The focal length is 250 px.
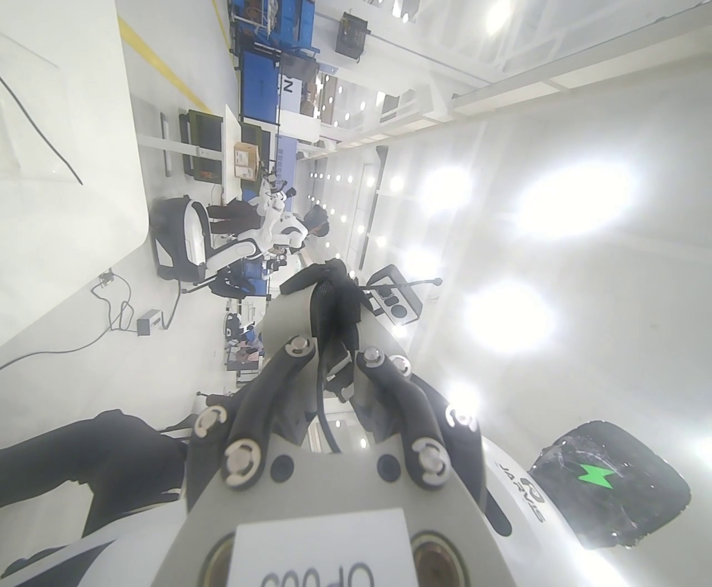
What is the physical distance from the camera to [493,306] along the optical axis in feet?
13.43

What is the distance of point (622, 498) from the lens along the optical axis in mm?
411

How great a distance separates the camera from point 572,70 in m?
3.51

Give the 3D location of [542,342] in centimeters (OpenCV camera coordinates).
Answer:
(290.7, 73.7, 360.3)

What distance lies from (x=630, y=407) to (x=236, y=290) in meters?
4.88

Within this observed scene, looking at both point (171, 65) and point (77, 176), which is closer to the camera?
point (77, 176)

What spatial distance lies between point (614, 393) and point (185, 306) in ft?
16.98

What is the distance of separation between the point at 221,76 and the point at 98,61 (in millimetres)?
4525

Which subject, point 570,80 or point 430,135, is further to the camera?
point 430,135

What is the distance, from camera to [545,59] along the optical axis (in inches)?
150.78

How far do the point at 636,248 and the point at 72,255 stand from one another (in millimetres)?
4793

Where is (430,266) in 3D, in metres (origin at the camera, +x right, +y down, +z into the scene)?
(1.788, -0.503, 5.004)

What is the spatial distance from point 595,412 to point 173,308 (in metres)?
5.08

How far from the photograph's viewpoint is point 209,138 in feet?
7.79

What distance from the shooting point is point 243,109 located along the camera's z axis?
15.046 ft

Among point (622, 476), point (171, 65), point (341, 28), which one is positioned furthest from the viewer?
point (341, 28)

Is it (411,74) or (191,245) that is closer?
(191,245)

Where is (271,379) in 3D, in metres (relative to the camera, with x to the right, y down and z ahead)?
(-0.024, 0.030, 0.084)

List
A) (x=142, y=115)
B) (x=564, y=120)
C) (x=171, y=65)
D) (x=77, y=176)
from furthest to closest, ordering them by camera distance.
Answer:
(x=564, y=120) > (x=171, y=65) > (x=142, y=115) > (x=77, y=176)

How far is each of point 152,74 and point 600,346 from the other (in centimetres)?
534.9

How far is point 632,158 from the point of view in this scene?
10.205 feet

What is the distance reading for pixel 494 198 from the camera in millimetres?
4158

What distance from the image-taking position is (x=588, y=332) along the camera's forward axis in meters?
3.26
